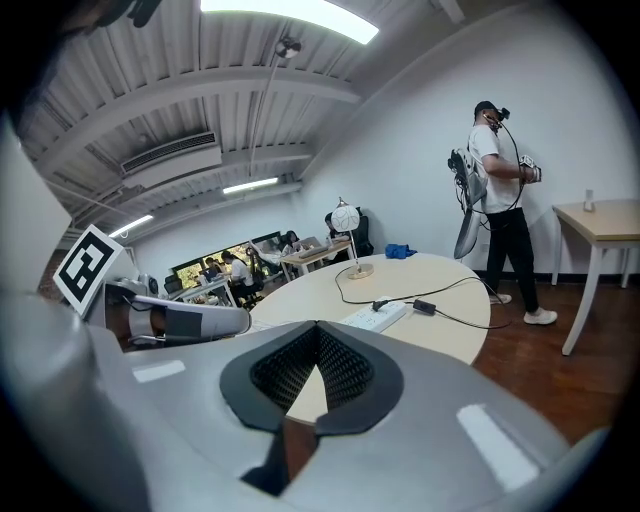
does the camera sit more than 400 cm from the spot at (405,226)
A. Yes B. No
B. No
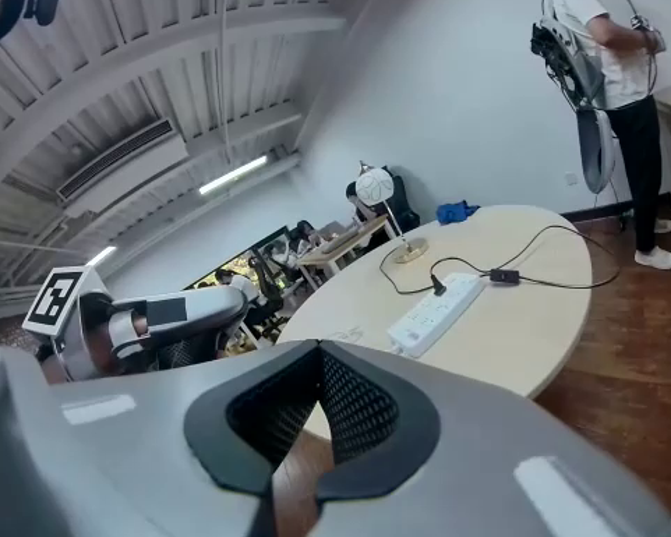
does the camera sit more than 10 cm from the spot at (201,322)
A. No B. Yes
B. Yes
